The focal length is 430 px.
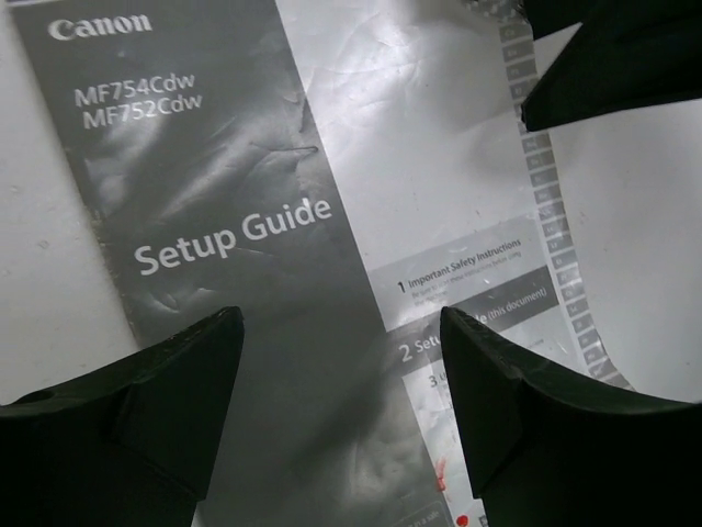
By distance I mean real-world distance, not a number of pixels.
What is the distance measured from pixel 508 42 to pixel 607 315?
0.502 feet

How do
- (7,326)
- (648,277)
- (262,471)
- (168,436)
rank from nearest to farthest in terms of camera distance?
(168,436), (7,326), (262,471), (648,277)

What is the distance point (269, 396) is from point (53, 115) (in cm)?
12.3

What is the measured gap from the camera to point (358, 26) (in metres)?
0.189

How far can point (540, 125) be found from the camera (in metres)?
0.155

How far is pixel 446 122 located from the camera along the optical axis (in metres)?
0.203

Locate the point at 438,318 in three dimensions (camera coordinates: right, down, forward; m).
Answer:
(0.038, 0.022, 0.194)

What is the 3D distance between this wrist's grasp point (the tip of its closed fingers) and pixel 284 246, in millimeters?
39

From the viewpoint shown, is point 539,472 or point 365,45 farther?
point 365,45

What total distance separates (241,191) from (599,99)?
132mm

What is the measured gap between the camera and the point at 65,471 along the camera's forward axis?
6.1 centimetres

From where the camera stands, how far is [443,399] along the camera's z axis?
190mm

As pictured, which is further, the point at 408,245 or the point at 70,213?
the point at 408,245

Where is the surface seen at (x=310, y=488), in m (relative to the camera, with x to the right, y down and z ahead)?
(-0.017, 0.085, 0.166)

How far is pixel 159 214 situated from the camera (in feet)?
0.503

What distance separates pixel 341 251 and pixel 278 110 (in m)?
0.063

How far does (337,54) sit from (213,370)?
140mm

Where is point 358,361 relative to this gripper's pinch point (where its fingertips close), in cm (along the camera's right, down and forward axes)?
(0.8, 2.2, 2.8)

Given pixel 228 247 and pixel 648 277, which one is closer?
pixel 228 247

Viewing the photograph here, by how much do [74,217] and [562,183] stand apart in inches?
8.89

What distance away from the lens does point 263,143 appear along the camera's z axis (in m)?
0.170

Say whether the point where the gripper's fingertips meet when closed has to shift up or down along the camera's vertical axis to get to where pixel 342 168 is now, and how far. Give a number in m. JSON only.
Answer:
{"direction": "up", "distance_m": 0.059}

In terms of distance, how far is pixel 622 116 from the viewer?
0.826 ft

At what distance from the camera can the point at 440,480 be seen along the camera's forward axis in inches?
7.31

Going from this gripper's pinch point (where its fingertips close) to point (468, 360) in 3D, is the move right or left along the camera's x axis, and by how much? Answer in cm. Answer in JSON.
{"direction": "right", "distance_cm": 3.6}

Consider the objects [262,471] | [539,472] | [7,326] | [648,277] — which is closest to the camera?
[539,472]

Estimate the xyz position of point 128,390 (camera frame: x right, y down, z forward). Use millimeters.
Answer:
(-41, 22, 78)
